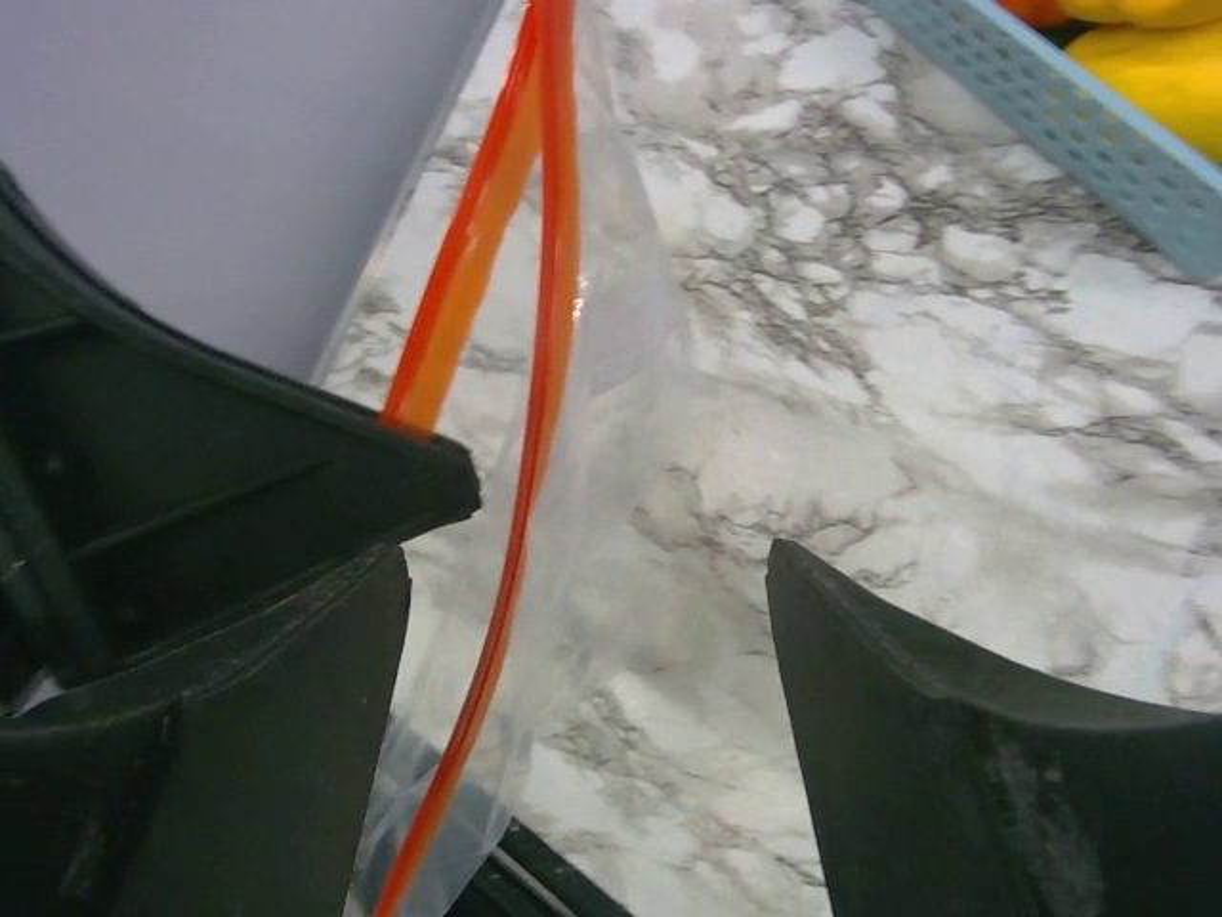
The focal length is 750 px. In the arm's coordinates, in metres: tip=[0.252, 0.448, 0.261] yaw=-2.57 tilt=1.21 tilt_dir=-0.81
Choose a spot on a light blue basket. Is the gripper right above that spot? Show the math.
Light blue basket: pixel (1148, 172)
Spot straight below the gripper: (837, 633)
Offset right in the picture ~ 0.146 m
Offset up in the picture ~ 0.163 m
Picture right, in the arm's axes = (cos(yaw), sin(yaw)) = (cos(-2.57), sin(-2.57)) = (-0.841, -0.541)
Picture up, in the arm's axes = (-sin(yaw), cos(yaw)) = (0.541, -0.841)
Move = offset right * picture right + offset up * picture up = 0.146 * (-0.841, -0.541) + 0.163 * (0.541, -0.841) = (-0.035, -0.216) m
Goal = tip + move = (0.252, 0.448) + (-0.035, -0.216) = (0.217, 0.232) m
Distance to move = sqrt((-0.035)**2 + (-0.216)**2) = 0.219 m
Lined up (within 0.02 m)? 0.219 >= 0.02, so no
